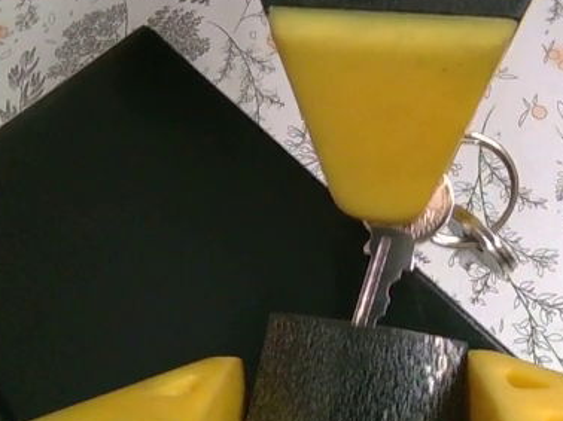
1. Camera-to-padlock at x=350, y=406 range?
0.083 m
